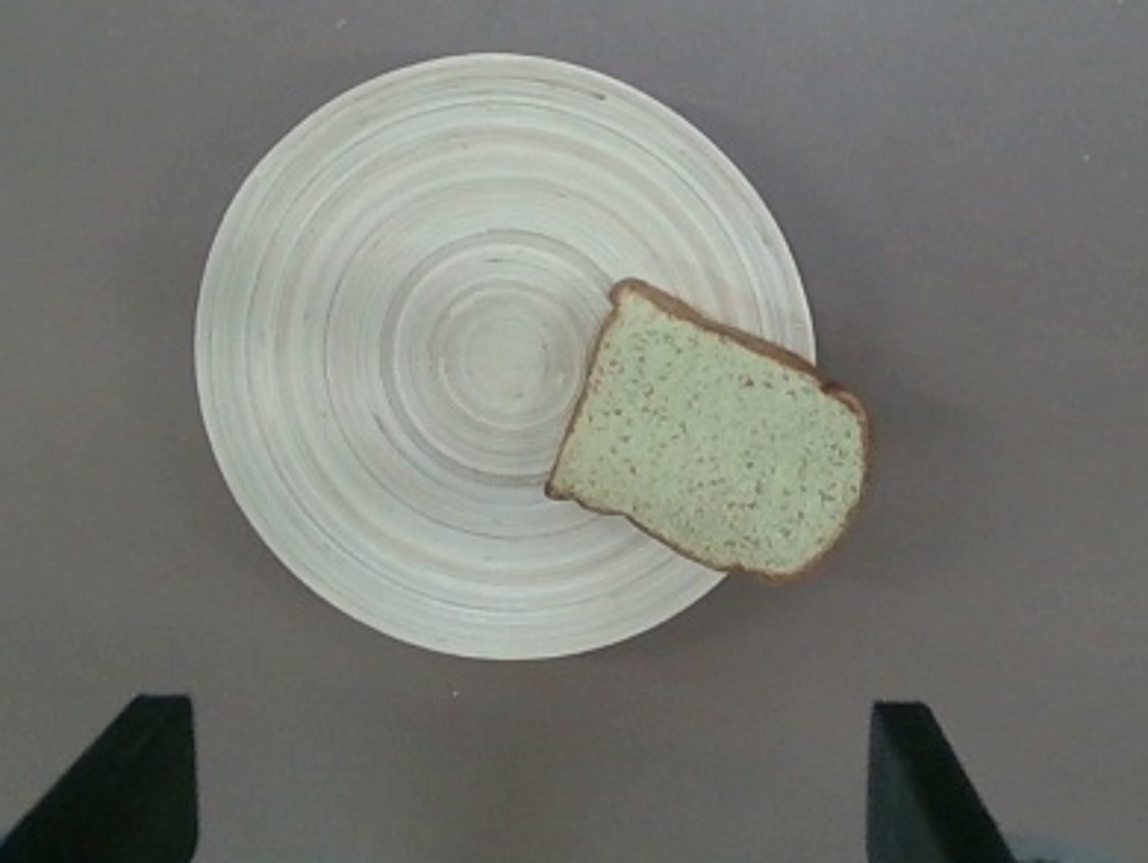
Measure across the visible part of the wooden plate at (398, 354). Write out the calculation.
Physical size ≈ 29.6 cm
Edges: (375, 628), (604, 79)
Size in the image = √((604 - 375)² + (628 - 79)²) = 595 px
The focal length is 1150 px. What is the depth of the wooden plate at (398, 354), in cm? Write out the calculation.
Distance from the camera = focal length · physical size / size in the image = 1150 · 29.6 / 595 = 57.2 cm
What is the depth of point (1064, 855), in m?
0.62
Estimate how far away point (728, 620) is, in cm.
60.5
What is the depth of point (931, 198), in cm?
55.6
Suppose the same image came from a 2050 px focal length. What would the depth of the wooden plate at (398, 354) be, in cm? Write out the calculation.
Distance from the camera = focal length · physical size / size in the image = 2050 · 29.6 / 595 = 102.0 cm
